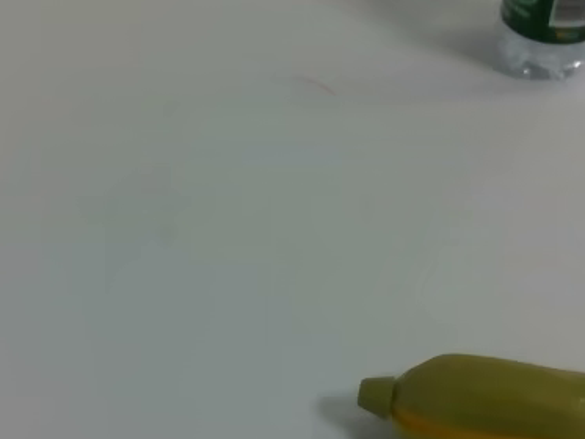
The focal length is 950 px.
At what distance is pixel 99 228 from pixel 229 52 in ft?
0.514

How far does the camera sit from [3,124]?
0.543 metres

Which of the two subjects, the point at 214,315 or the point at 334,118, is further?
the point at 334,118

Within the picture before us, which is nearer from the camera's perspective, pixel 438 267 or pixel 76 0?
pixel 438 267

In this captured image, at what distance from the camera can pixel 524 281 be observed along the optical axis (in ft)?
1.509

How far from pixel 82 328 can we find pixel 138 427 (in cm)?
6.2

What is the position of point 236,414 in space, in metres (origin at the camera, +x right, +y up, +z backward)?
(-0.024, -0.085, -0.410)

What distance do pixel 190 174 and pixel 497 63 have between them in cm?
19.6

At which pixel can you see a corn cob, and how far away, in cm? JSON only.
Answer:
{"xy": [540, 427], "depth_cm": 35.4}

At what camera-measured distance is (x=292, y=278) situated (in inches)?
18.23

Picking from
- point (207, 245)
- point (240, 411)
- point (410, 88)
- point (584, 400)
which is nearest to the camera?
point (584, 400)

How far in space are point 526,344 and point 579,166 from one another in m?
0.122

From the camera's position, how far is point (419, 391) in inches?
14.49

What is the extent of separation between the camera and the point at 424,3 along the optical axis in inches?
24.13

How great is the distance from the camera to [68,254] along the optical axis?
47.5cm

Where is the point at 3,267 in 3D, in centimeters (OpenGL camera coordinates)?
(-14.4, -2.4, -47.0)

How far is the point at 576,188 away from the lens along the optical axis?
1.644 feet

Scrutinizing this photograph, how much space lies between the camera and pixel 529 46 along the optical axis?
1.815 ft
